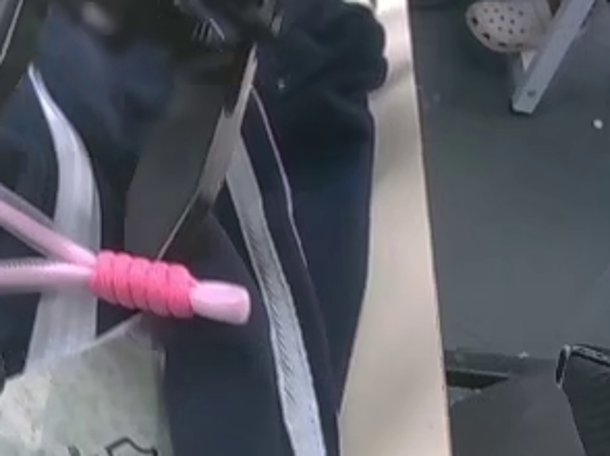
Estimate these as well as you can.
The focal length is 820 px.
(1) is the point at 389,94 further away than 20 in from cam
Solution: no
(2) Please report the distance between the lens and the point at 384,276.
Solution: 309 mm
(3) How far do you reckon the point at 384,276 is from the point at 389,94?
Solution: 108 mm
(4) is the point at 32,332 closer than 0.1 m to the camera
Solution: no
